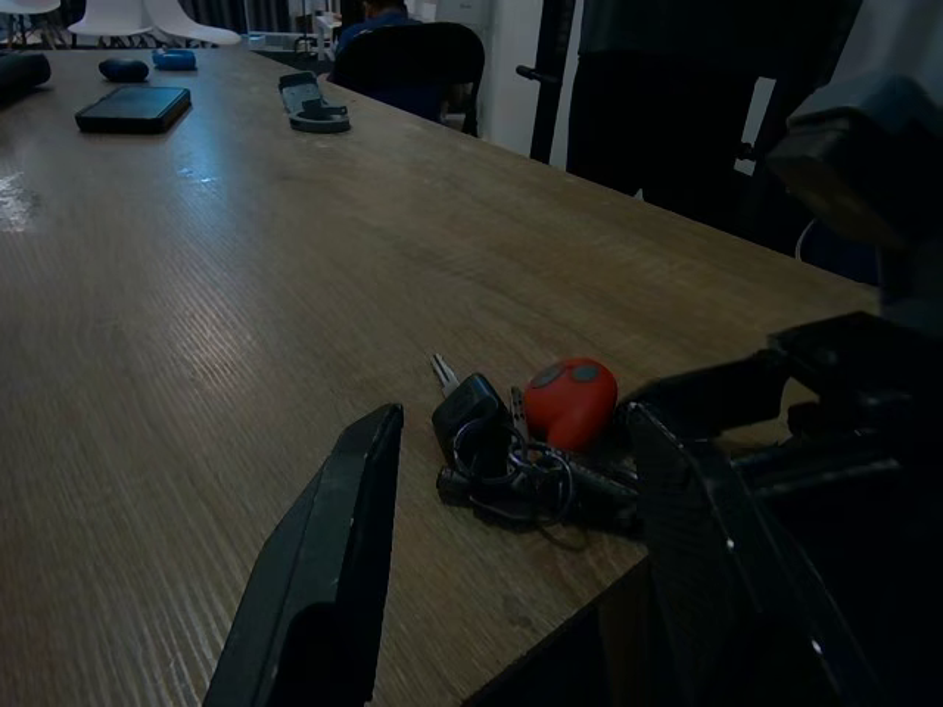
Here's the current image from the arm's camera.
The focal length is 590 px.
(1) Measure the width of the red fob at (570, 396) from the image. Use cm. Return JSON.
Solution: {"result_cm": 3.7}
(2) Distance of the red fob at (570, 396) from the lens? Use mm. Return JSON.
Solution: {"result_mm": 245}
